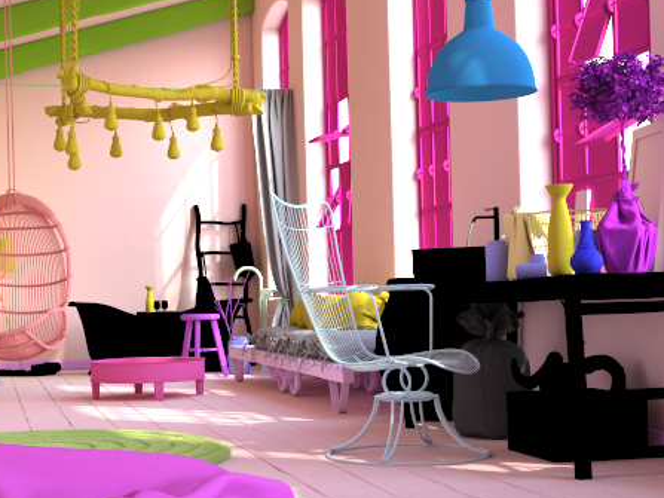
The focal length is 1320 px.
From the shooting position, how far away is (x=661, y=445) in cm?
541

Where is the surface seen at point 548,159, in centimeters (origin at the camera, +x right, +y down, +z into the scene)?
(122, -50, 759)

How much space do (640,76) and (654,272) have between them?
0.81 metres

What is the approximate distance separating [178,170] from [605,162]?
7.88 metres

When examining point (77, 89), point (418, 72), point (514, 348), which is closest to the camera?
point (514, 348)

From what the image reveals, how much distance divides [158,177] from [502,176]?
704 centimetres

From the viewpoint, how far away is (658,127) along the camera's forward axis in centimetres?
591

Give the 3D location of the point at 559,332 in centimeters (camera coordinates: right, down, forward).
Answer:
(119, 44, 707)

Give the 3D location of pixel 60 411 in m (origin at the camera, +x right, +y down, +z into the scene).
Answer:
(-1.87, 1.11, 8.90)

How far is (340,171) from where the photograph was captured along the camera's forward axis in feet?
39.1

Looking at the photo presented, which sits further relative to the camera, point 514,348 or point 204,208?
point 204,208

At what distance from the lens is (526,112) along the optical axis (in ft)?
24.8

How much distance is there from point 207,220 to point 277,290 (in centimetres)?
201

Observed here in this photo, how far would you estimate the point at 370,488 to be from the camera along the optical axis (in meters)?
5.17

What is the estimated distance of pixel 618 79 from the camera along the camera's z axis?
18.3 ft

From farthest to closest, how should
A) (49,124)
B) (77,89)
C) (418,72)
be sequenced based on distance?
(49,124) > (418,72) > (77,89)

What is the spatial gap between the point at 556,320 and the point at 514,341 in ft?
1.50

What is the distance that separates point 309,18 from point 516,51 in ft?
20.8

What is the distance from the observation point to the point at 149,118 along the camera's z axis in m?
10.3

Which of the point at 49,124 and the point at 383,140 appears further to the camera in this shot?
the point at 49,124

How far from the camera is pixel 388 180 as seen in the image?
9869 mm

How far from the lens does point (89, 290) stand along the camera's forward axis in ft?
45.8

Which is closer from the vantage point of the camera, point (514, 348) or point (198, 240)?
point (514, 348)
